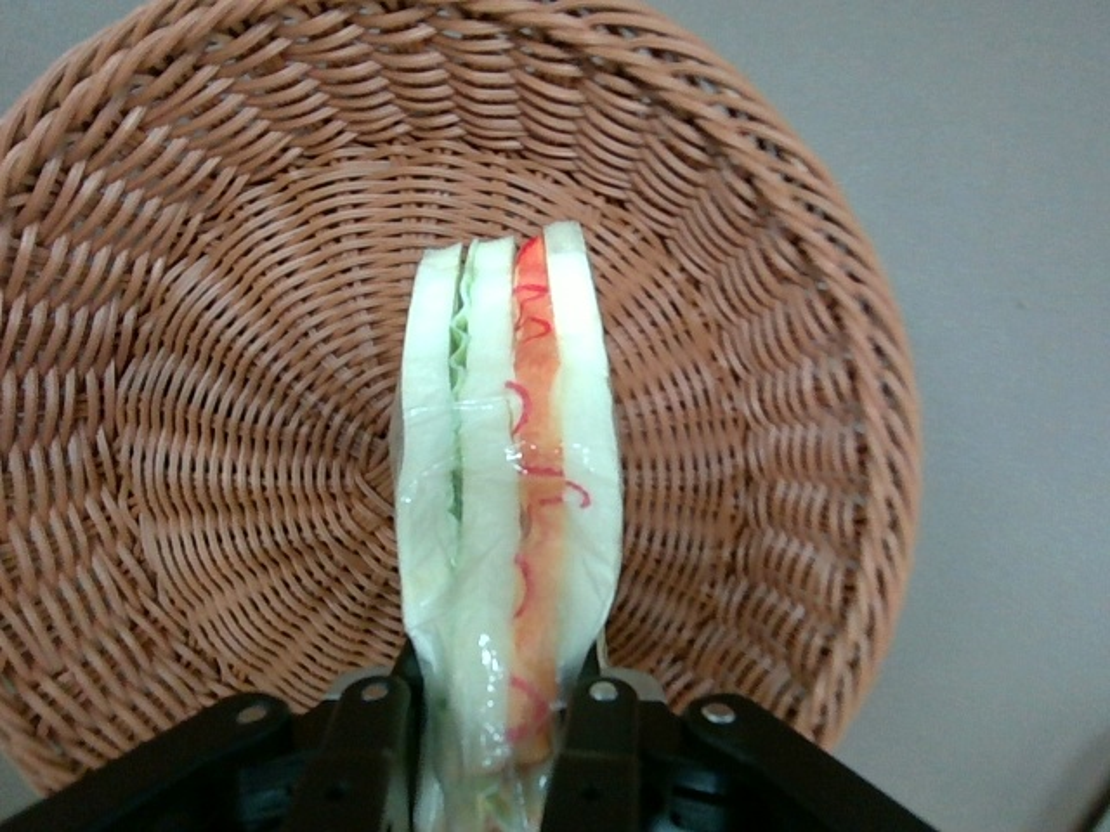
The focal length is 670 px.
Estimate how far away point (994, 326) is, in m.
0.238
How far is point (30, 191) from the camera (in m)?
0.184
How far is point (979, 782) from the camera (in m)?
0.263
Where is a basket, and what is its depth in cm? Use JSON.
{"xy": [189, 434], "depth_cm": 23.0}
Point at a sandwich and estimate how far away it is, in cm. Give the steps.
Location: (512, 519)
Endpoints: (398, 526), (621, 526)
Size in pixels = 621 - 398 = 223 px
Physical size ~ 4.7 cm
Distance from the camera = focal length * physical size / size in pixels = 670 * 4.7 / 223 = 14.1 cm
